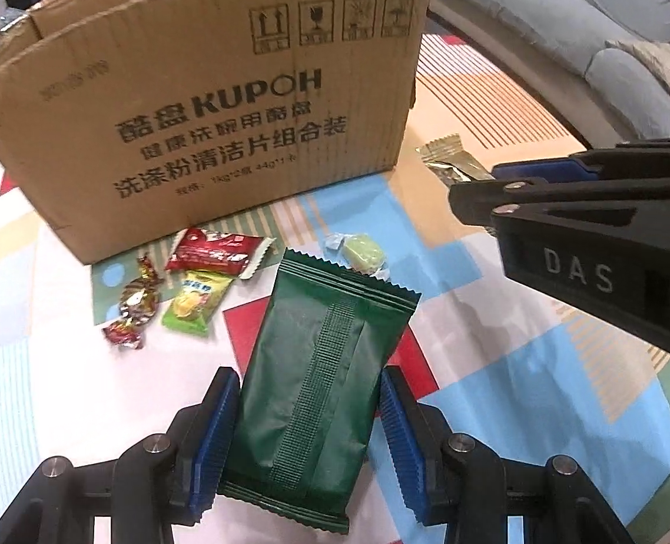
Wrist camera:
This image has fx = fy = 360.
### Who's farther from the camera here, the spot at pixel <268, 34> or the spot at pixel <478, 11>?
Probably the spot at pixel <478, 11>.

### Who's farther from the camera here, the spot at pixel <464, 382> or the spot at pixel <483, 213>?
Probably the spot at pixel <464, 382>.

### Who's farther from the camera here, the spot at pixel <328, 50> or the spot at pixel <364, 145>?
Probably the spot at pixel <364, 145>.

### Give me the range from the camera to the spot at pixel <46, 146>. In inches, please.
The camera is 4.8 in from the spot at pixel <46, 146>.

### What's the length of the vector from the spot at pixel <464, 382> to the spot at pixel <364, 145>? In inches, please.
roughly 6.0 in

### Roughly how far is the spot at pixel <46, 146> from the spot at pixel <268, 34> in the actual scene? In inches, please.
The distance is about 4.5 in.

